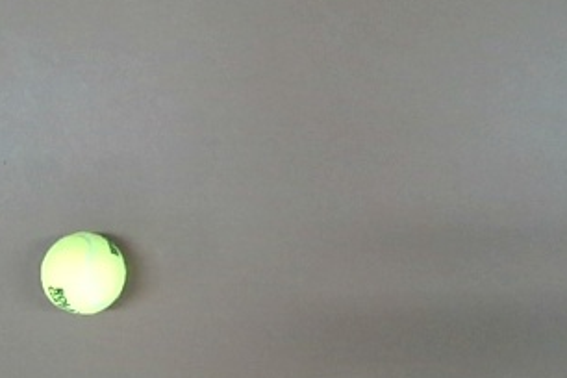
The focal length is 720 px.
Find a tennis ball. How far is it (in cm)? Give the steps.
Location: (82, 269)
Edges: (41, 273), (125, 273)
Span in pixels = 125 - 41 = 84 px
True span ~ 6.6 cm
Distance = focal length * true span / span in pixels = 720 * 6.6 / 84 = 56.6 cm
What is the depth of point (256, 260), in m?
0.627
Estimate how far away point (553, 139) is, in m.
0.621
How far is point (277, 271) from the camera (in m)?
0.628
